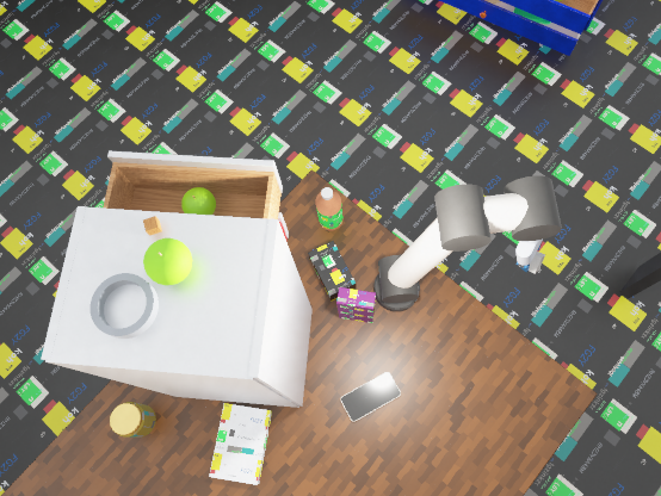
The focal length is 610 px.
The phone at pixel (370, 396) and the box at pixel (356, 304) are 0.27 m apart.
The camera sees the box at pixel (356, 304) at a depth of 1.47 m.
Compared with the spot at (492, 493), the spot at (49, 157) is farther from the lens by 1.20 m.
